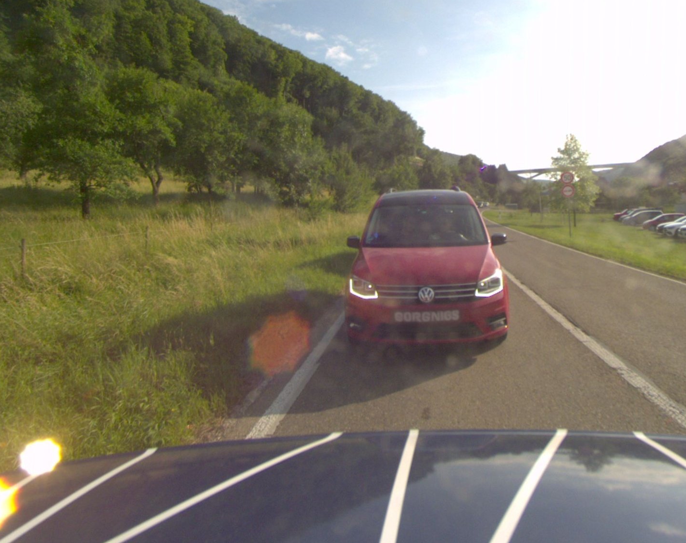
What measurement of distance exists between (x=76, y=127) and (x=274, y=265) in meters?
13.1

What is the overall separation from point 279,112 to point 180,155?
6577 mm

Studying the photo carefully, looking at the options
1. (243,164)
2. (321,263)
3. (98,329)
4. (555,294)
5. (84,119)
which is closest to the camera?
(98,329)

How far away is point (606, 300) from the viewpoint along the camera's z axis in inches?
270

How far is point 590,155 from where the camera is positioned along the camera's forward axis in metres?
32.6

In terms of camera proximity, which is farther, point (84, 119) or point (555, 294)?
point (84, 119)

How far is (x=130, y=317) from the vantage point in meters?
6.97

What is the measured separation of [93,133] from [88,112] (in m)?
0.89

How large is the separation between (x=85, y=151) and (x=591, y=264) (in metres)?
18.9

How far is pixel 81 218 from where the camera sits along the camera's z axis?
20.7 meters

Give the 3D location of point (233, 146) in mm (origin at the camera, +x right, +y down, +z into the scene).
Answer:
(-6226, -7401, 26383)

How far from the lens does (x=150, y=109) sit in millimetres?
22493

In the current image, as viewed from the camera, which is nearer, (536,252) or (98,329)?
(98,329)

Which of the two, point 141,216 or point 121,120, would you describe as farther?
point 141,216

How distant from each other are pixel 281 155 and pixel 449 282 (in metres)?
24.8

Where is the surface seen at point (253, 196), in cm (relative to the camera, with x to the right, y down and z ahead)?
(-611, -542, 3214)

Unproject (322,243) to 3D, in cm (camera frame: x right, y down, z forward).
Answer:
(-59, -101, 1572)

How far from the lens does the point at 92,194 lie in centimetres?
1952

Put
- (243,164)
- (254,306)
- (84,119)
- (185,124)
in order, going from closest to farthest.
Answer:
(254,306), (84,119), (185,124), (243,164)

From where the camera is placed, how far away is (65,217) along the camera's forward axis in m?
21.2

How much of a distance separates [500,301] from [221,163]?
961 inches

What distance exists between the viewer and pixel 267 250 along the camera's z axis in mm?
16143

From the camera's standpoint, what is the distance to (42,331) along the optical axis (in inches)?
225
